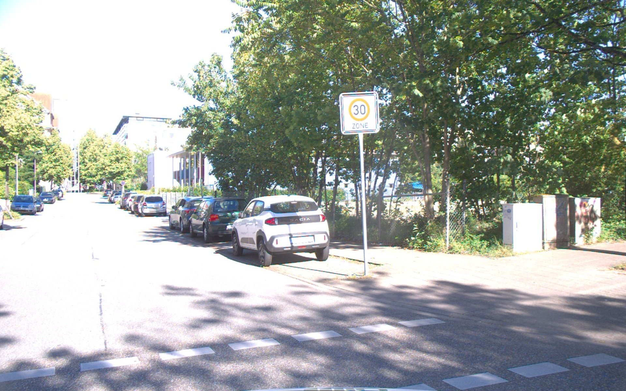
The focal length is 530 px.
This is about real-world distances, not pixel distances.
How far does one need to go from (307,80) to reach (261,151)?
786 cm

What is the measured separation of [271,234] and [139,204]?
32750 mm

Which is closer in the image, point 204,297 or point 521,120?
point 204,297

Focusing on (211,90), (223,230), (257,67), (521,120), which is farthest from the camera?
(211,90)

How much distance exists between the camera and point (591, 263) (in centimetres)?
937

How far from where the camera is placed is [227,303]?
24.7 feet

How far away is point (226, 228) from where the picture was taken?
17.3 m

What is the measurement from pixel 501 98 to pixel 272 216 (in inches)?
279

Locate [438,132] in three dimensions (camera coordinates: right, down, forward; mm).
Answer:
(3130, -1495, 13760)

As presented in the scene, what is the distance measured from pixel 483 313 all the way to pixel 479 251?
494cm

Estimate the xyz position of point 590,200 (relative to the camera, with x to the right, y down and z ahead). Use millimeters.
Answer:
(6138, 173, 11853)

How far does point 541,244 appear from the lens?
1124cm

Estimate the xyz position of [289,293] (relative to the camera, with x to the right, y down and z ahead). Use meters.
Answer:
(-0.45, 1.48, 8.13)

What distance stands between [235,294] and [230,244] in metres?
8.65

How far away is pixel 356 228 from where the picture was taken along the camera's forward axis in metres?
16.4

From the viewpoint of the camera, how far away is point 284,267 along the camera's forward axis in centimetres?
1117

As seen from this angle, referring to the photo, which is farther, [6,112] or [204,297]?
[6,112]

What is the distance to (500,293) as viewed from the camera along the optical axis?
764 centimetres

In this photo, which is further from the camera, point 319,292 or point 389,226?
point 389,226

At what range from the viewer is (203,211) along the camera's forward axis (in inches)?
725

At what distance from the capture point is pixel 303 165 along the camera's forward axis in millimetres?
22381

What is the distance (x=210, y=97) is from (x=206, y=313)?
934 inches

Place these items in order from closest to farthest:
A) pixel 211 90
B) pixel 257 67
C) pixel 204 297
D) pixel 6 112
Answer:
pixel 204 297 → pixel 257 67 → pixel 6 112 → pixel 211 90
